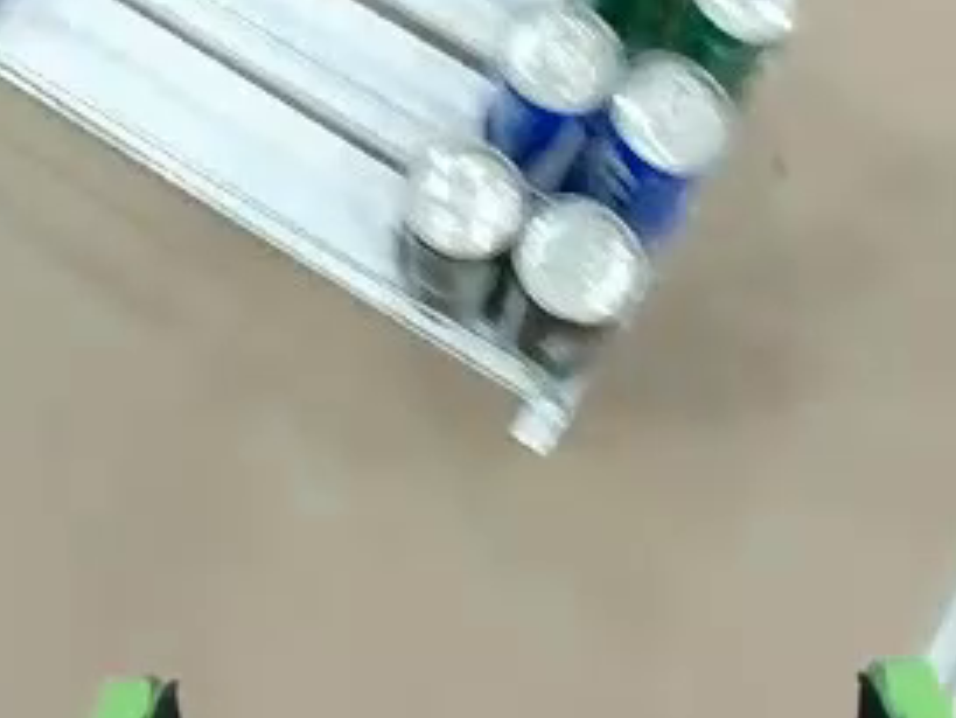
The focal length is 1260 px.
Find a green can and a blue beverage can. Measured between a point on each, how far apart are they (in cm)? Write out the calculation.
Green can: pixel (740, 1), depth: about 54.2 cm
Blue beverage can: pixel (562, 54), depth: about 52.7 cm
Gap across the image: about 8.4 cm
Depth gap = 54.2 - 52.7 = 1.5 cm
Distance = sqrt(gap across the image^2 + depth gap^2) = sqrt(8.4^2 + 1.5^2) = 8.5 cm
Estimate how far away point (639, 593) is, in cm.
61.3
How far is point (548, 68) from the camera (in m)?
0.524
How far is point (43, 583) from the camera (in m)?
0.579
